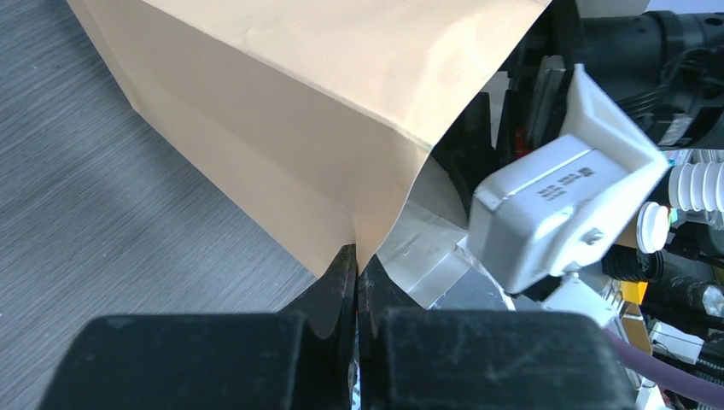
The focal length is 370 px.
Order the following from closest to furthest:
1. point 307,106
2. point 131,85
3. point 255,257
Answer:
point 307,106
point 131,85
point 255,257

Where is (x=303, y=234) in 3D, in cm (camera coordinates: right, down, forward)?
(-2.7, 1.2, 16.9)

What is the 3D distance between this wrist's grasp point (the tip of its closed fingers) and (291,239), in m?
0.045

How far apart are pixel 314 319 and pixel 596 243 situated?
0.297ft

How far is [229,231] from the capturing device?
0.331m

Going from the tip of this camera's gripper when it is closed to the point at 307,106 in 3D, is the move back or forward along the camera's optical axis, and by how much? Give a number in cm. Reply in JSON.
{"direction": "back", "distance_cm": 3.1}

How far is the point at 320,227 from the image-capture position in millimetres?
155

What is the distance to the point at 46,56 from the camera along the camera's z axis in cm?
25.5

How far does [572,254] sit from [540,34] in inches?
3.85

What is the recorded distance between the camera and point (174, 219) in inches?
12.02

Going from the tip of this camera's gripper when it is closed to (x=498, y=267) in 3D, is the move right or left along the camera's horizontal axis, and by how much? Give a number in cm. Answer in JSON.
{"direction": "right", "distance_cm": 4.8}

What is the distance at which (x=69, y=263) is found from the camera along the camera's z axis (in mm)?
267

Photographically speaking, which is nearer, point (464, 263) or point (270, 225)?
point (270, 225)

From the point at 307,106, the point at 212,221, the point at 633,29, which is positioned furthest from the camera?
the point at 212,221

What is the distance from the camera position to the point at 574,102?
0.125 meters

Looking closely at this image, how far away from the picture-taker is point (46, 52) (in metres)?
0.255

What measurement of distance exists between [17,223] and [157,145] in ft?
0.341

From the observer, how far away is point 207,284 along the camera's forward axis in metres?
0.322

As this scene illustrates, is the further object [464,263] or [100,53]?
[100,53]

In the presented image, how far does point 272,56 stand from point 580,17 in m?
0.124

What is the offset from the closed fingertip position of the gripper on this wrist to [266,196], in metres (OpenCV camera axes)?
(-0.042, -0.023, 0.024)

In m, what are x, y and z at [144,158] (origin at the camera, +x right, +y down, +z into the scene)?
(-0.172, -0.039, 0.291)

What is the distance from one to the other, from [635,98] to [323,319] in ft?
0.503

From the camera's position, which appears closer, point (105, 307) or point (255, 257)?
point (105, 307)

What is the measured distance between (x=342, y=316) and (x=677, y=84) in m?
0.165

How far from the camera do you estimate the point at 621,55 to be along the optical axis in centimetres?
14.5

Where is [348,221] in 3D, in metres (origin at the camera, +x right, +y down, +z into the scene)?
(-0.005, 0.005, 0.137)
